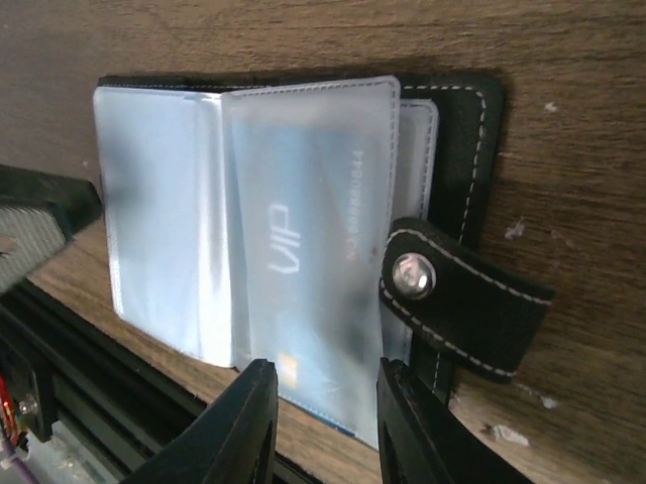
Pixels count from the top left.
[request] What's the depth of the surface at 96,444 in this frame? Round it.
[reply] 25 centimetres
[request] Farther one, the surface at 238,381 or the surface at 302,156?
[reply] The surface at 302,156
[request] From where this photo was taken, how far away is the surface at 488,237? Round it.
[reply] 9 centimetres
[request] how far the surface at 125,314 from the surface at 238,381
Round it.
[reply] 12 centimetres
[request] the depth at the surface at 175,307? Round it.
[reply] 15 centimetres
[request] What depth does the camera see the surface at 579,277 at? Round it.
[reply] 8 centimetres
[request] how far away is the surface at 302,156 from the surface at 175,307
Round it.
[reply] 8 centimetres
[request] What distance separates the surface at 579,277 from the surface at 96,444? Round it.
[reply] 29 centimetres
